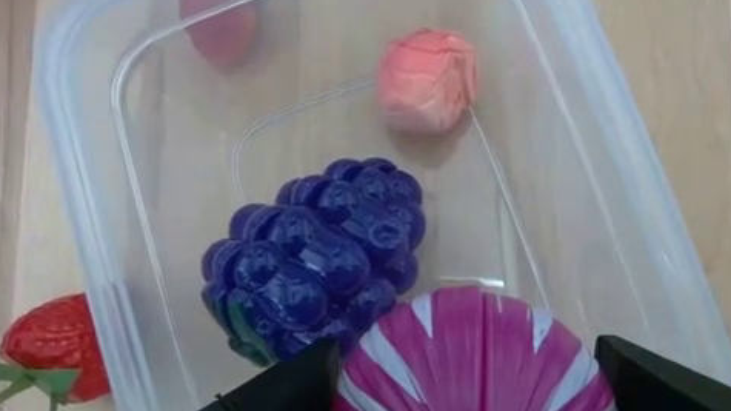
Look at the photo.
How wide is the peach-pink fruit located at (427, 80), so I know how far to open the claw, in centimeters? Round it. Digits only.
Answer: 3
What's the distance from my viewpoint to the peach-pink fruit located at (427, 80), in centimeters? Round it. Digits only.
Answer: 13
